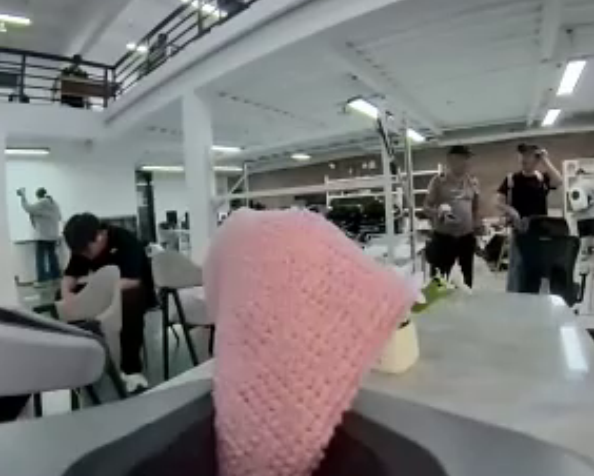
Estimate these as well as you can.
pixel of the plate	Plate not visible.
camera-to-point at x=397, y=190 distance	2.35 metres.
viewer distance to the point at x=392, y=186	2.18 metres.
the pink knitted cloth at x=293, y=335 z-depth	0.07 metres.
